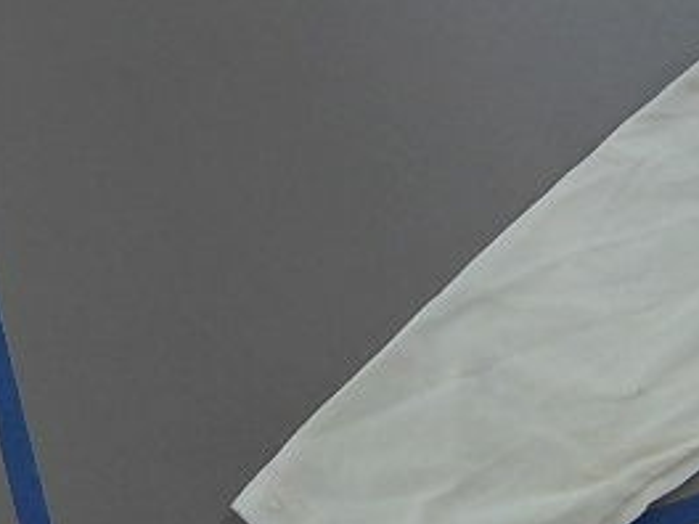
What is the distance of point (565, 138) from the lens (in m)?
0.482

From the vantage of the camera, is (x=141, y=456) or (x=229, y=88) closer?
(x=141, y=456)

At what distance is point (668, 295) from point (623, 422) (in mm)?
54

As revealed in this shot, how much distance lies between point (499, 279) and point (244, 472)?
117mm

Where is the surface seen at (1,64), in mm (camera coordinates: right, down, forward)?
(-133, -76, 483)

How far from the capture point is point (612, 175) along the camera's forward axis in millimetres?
476

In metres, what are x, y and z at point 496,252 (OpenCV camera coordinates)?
(0.055, -0.003, 0.461)

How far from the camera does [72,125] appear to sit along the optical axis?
0.475 metres

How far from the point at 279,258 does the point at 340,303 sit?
0.094 ft

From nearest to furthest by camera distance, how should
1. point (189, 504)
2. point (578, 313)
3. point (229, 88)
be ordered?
point (189, 504), point (578, 313), point (229, 88)

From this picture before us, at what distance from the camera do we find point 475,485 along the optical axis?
0.425 meters

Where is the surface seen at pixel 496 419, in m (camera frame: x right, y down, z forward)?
(0.052, 0.056, 0.435)

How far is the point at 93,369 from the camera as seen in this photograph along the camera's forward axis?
43.8 centimetres

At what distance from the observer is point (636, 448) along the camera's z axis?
0.433 meters

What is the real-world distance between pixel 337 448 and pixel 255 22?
177mm

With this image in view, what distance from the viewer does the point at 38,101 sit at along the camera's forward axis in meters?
0.478

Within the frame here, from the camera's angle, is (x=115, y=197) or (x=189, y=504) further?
(x=115, y=197)

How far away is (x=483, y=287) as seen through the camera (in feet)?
1.493

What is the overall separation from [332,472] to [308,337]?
0.168ft

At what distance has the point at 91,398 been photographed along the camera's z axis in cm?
43.4

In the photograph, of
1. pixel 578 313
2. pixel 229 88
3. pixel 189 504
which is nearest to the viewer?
pixel 189 504

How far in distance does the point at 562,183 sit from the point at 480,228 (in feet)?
0.124

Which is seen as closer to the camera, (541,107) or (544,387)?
(544,387)
